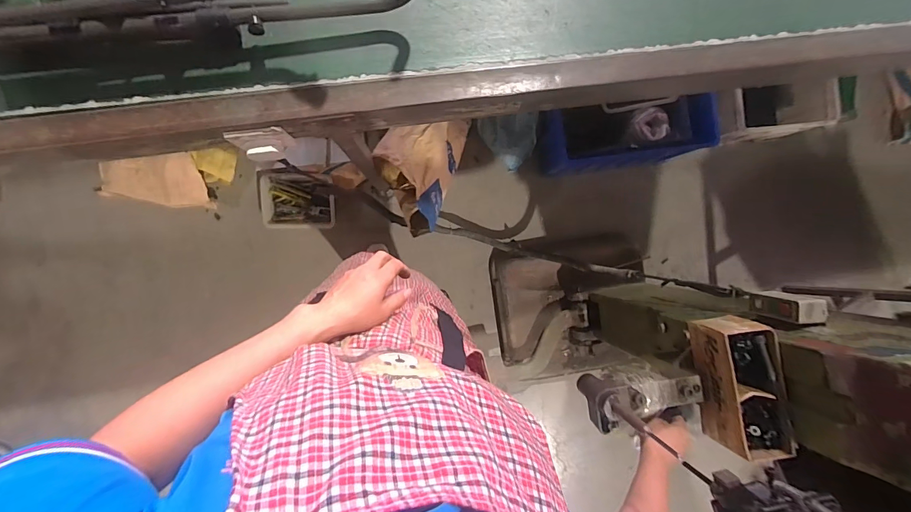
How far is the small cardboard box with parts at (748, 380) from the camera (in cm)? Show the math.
Edge pixels: (728, 315), (754, 462)
Real size ≈ 24.1 cm
Size in the image = √((754 − 728)² + (462 − 315)²) = 149 px
Focal length ≈ 390 px
Depth = focal length × real size / size in the image = 390 × 24.1 / 149 = 63.1 cm
